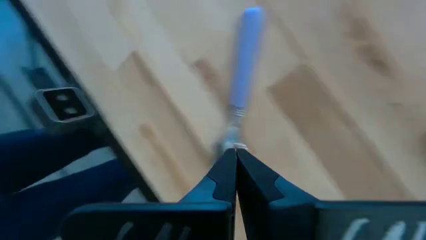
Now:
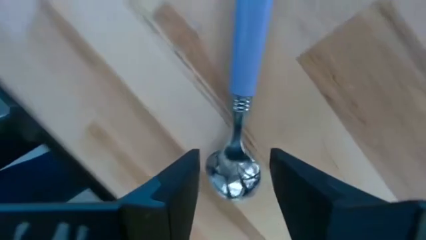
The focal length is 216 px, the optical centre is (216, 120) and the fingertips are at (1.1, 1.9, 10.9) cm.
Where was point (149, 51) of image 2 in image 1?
[189, 82]
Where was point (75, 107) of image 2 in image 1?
[134, 112]
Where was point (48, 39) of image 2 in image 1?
[129, 72]
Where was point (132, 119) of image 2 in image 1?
[170, 121]
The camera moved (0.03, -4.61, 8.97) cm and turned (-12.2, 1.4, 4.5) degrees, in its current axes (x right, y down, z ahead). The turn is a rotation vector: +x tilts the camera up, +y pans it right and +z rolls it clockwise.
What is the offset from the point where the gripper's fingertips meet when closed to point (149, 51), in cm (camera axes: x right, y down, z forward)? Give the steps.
In image 1: (189, 82)
Lens distortion: small
Corrected for the turn = (189, 82) rotated by (12.2, -1.4, -4.5) degrees = (177, 34)
Parallax in x = 177 - 149 = 28 px
Pixels from centre = 177 - 216 = -39 px
Depth = (focal length · move right - pixels from centre · move ahead) / parallax = (216 · 0.03 - (-39) · 8.97) / 28 = (6.48 - (-349.83)) / 28 = 356.31 / 28 = 12.7 cm
Right of the camera = (x - centre x) · depth / focal length = (149 - 216) · 12.7 / 216 = -3.9 cm
Down from the camera = (y - centre y) · depth / focal length = (51 - 120) · 12.7 / 216 = -4.1 cm
From the fingertips = (right, down, depth) - fingertips = (-3.9, -4.1, 12.7) - (1.1, 1.9, 10.9) = (-5.0, -6.0, 1.8) cm
Would the fingertips close on that exact spot? no
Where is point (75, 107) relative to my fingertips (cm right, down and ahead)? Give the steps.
In image 1: (134, 112)
Lens distortion: small
Corrected for the turn = (134, 112) rotated by (12.2, -1.4, -4.5) degrees = (123, 72)
Parallax in x = 123 - 75 = 48 px
Pixels from centre = 123 - 216 = -93 px
Depth = (focal length · move right - pixels from centre · move ahead) / parallax = (216 · 0.03 - (-93) · 8.97) / 48 = (6.48 - (-834.21)) / 48 = 840.69 / 48 = 17.5 cm
Right of the camera = (x - centre x) · depth / focal length = (75 - 216) · 17.5 / 216 = -11.4 cm
Down from the camera = (y - centre y) · depth / focal length = (107 - 120) · 17.5 / 216 = -1.1 cm
From the fingertips = (right, down, depth) - fingertips = (-11.4, -1.1, 17.5) - (1.1, 1.9, 10.9) = (-12.5, -3.0, 6.6) cm
Would the fingertips close on that exact spot? no
